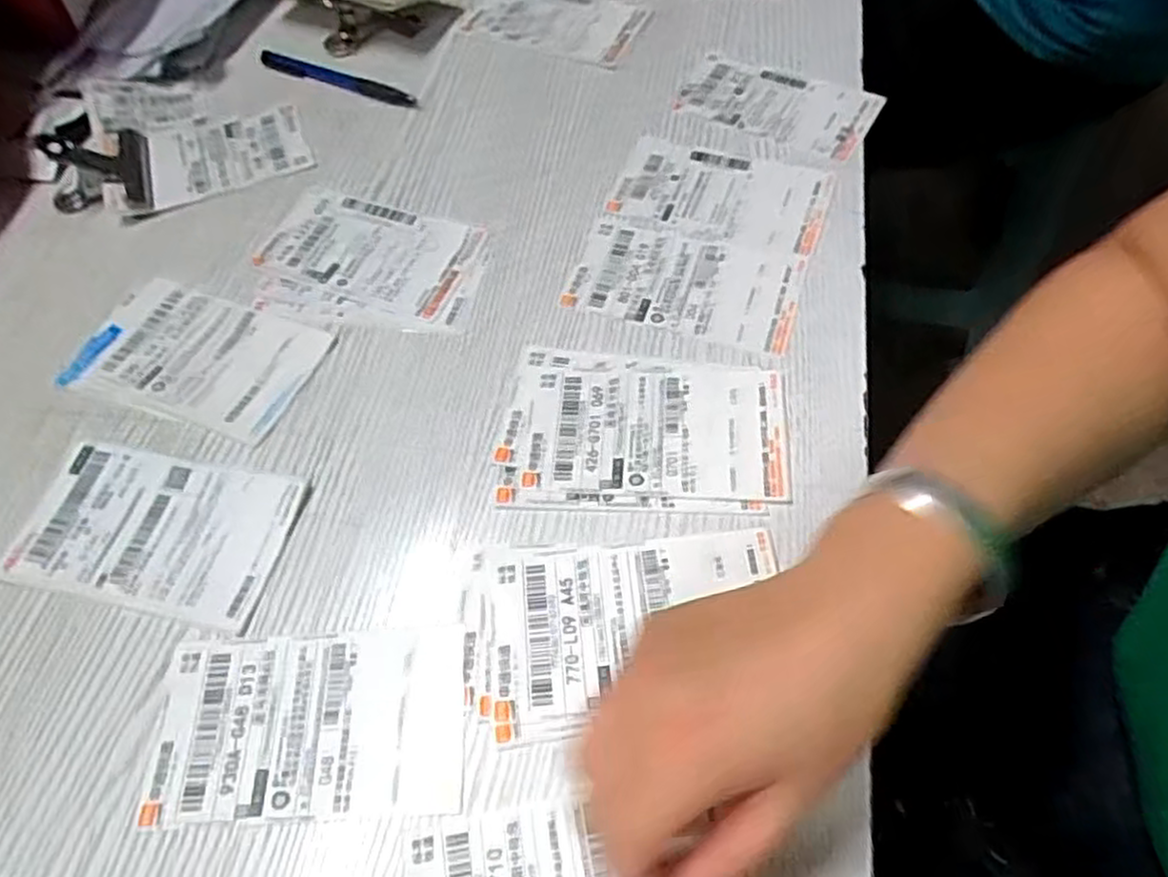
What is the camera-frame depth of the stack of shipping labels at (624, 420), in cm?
38.5
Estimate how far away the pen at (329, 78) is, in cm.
55.4
